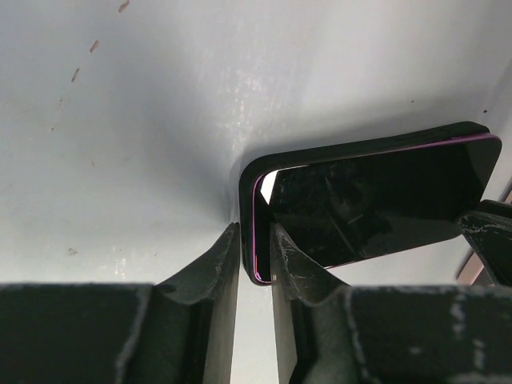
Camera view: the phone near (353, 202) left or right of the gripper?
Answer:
For the phone near (353, 202), it's right.
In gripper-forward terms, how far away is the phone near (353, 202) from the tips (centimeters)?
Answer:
Around 2 cm forward.
